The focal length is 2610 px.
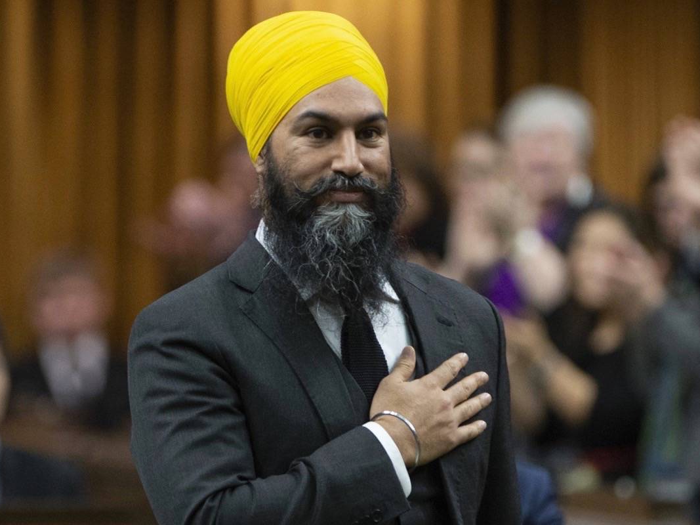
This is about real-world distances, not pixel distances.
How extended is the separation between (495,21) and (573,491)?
503 centimetres

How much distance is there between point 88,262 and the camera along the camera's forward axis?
43.1 feet

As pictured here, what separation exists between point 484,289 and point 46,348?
12.5 feet

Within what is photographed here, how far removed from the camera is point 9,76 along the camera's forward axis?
13.2 meters

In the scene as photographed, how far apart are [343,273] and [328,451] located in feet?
1.71

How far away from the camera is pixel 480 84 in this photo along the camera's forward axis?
1390 cm

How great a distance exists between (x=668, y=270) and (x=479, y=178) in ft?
2.70

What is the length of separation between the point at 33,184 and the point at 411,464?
358 inches

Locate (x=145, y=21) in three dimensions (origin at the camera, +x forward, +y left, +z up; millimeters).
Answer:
(13362, 1045, 1232)

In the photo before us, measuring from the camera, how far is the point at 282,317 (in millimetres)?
4831

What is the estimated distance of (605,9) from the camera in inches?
555

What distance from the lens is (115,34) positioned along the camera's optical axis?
13.4 m

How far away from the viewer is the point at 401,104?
44.6 feet

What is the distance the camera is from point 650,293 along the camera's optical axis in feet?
30.2

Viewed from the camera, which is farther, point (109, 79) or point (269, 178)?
point (109, 79)

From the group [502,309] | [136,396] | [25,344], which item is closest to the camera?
[136,396]

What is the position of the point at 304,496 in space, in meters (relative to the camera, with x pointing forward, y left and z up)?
(4.35, 0.08, -0.39)

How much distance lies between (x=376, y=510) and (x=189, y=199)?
630cm

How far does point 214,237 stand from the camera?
1022 centimetres

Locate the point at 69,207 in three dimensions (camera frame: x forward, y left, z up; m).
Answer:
(13.66, 1.47, 0.29)

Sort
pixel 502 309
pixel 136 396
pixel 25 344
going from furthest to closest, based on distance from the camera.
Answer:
1. pixel 25 344
2. pixel 502 309
3. pixel 136 396

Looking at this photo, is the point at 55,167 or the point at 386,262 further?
the point at 55,167

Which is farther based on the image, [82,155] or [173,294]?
[82,155]
